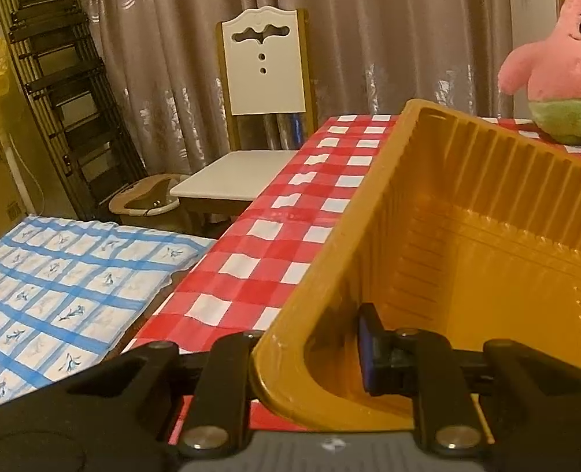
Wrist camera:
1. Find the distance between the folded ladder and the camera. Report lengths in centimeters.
approx. 168.3 centimeters
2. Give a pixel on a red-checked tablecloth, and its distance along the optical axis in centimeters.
column 286, row 236, 39.0 centimeters
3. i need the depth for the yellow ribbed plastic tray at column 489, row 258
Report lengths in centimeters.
approx. 25.9 centimeters
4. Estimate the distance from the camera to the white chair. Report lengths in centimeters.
approx. 154.3 centimeters
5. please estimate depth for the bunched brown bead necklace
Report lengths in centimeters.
bunched brown bead necklace not visible
